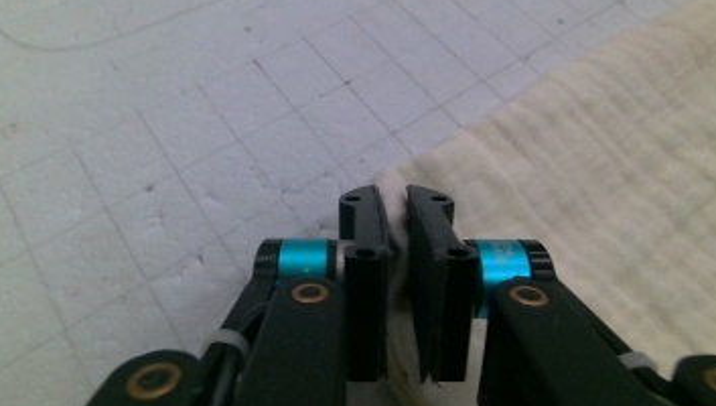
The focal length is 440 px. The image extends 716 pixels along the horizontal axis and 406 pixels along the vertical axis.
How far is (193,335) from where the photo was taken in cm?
10.2

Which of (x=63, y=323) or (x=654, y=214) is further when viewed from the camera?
(x=654, y=214)

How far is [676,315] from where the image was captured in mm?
120

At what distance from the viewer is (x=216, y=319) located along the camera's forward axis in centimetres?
10.4

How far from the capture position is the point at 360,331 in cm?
7.7

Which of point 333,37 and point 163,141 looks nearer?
point 163,141

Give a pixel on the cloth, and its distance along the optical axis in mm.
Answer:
(629, 163), 141 mm

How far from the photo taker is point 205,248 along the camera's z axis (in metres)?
0.112

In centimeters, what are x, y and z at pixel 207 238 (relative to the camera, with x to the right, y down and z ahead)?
(-3.9, 0.9, 11.3)

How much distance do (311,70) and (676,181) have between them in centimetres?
12.1

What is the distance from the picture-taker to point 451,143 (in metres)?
0.129

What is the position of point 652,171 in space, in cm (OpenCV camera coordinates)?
(9.3, -1.0, 14.1)

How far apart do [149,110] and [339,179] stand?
61mm

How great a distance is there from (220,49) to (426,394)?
4.73 inches

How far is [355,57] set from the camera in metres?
0.148

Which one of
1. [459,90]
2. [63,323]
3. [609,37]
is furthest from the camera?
[609,37]

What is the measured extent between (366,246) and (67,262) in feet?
0.257

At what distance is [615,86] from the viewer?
0.500 feet
